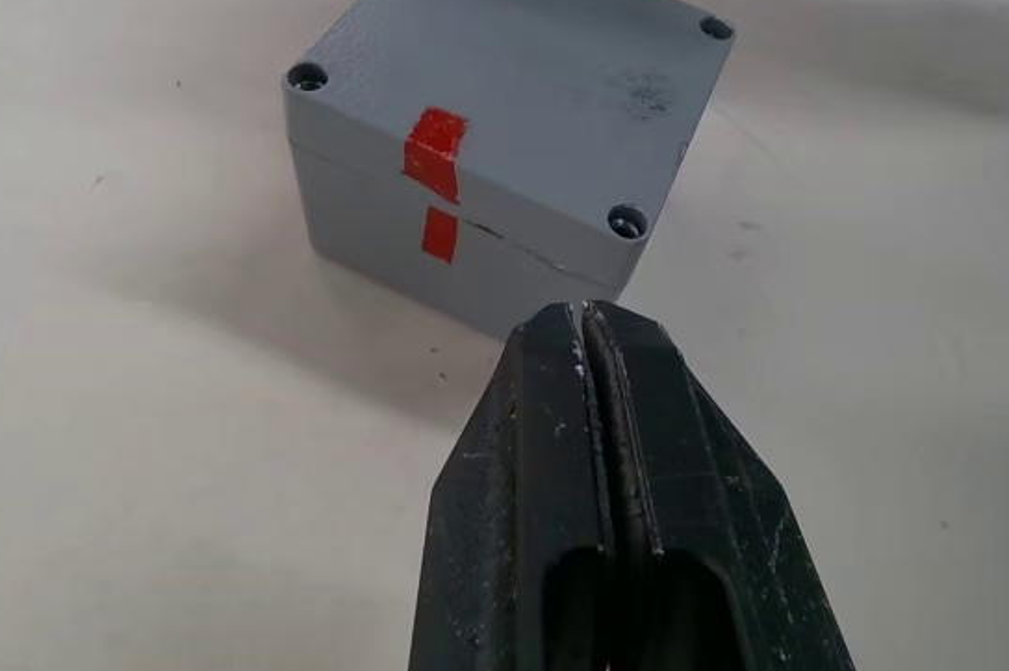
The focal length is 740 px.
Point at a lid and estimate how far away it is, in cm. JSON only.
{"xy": [525, 67], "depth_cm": 15.0}
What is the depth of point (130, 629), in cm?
13.2
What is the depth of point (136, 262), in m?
0.172
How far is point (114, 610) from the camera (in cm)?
13.3
